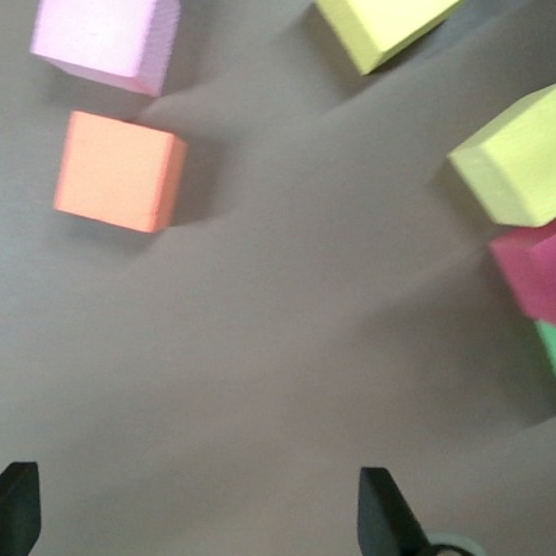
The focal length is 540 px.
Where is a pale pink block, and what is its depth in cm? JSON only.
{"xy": [109, 13], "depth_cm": 30.6}
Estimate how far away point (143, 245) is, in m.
0.389
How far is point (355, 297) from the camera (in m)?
0.383
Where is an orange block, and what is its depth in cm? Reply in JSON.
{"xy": [122, 167], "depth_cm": 32.0}
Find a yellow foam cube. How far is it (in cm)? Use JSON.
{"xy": [552, 149], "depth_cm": 29.9}
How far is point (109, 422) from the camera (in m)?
0.413
